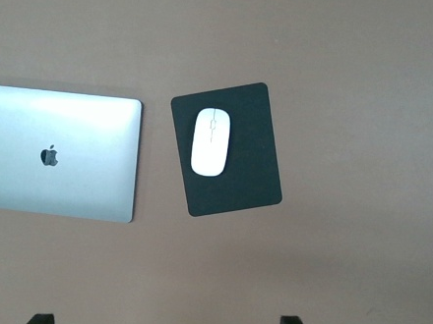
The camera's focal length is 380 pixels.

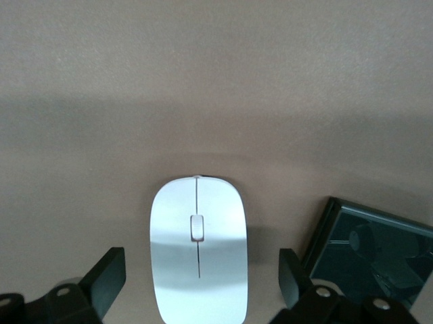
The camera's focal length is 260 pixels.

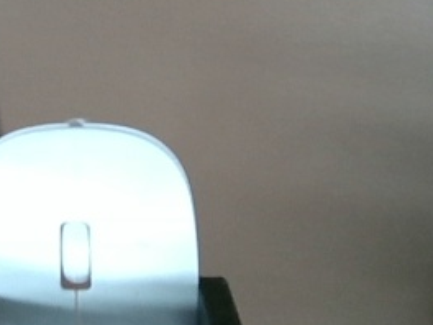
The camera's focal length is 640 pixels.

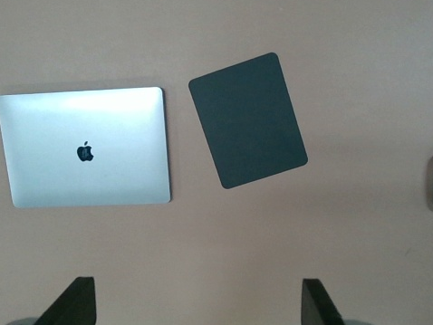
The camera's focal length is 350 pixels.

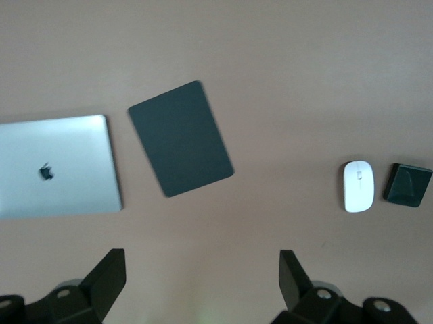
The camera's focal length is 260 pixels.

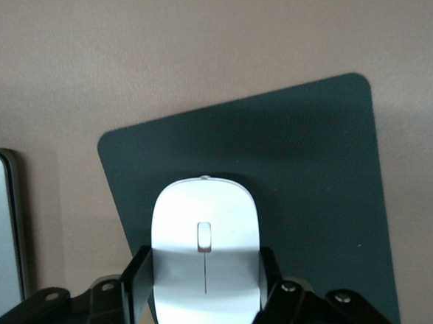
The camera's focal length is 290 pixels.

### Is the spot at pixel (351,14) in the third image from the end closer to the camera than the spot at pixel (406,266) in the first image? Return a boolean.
true

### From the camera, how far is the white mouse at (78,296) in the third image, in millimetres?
around 145 millimetres

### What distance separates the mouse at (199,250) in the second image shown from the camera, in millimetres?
around 152 millimetres

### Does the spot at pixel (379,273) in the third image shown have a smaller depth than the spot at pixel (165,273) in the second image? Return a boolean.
false

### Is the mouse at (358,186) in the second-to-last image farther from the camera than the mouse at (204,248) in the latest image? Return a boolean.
true

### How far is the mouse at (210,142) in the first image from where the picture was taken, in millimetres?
around 638 millimetres

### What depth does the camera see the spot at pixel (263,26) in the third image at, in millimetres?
around 420 millimetres

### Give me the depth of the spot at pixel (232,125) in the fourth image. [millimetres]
around 634 millimetres

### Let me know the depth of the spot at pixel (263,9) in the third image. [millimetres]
around 416 millimetres

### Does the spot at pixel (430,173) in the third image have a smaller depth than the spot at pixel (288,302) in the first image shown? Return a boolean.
true

